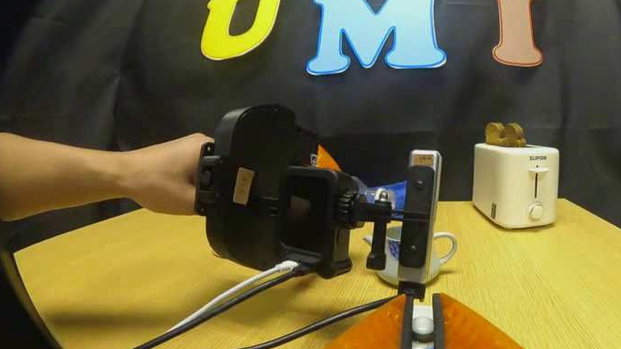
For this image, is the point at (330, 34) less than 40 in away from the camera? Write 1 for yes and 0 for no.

1

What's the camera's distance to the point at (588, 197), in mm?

486 mm.

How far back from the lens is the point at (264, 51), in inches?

29.1 in.

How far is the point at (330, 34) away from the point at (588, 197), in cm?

84.6 cm.

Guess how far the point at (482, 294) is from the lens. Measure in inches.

9.8 in.

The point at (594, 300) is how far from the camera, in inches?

6.4 in.

